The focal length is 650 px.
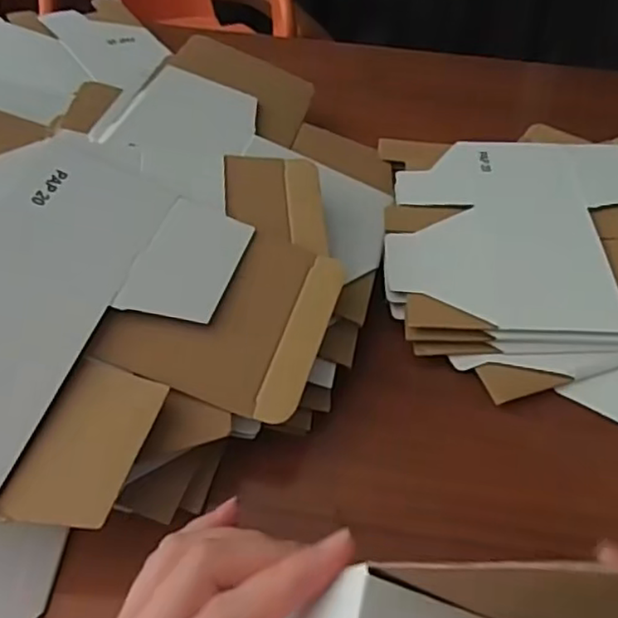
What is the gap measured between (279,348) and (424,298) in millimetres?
105

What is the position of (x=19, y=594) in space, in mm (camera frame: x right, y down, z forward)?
(-138, 137, 312)

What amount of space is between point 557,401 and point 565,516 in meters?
0.071

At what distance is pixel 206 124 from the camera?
0.463m

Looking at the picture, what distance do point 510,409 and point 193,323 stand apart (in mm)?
189

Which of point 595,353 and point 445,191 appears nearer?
point 595,353

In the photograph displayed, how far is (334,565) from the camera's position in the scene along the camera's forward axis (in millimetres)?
205

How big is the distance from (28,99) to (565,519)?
19.01 inches

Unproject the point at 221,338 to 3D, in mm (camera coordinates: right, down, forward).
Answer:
(-47, 16, 351)

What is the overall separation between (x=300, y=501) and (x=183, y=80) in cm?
32.4

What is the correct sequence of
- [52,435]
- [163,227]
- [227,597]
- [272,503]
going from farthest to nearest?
[163,227] → [272,503] → [52,435] → [227,597]

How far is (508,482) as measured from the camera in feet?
1.158

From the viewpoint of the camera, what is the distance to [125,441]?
0.307 meters

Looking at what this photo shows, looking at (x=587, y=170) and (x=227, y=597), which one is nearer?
(x=227, y=597)

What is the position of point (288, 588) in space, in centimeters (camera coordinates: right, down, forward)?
(-0.6, 8.6, 20.0)

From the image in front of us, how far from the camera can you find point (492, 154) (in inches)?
19.91

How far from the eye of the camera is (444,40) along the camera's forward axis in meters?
1.179

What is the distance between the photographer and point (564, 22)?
110.1cm

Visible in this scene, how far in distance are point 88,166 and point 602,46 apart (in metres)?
1.010

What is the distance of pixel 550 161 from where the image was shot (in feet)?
1.633

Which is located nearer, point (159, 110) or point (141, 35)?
point (159, 110)

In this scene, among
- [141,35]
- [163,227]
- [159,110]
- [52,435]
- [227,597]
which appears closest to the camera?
[227,597]

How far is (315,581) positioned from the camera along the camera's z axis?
20.3 centimetres
